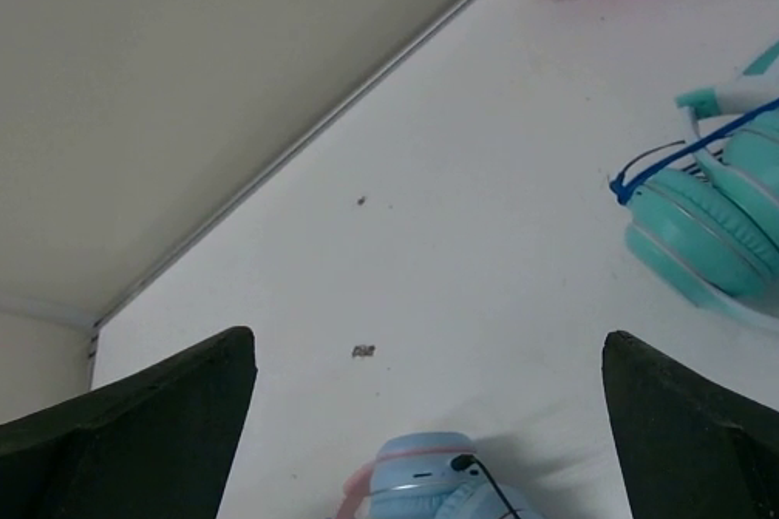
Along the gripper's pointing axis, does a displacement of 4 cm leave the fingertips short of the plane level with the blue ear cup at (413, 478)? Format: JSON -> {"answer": true}
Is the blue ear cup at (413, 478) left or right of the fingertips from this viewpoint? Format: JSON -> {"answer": "left"}
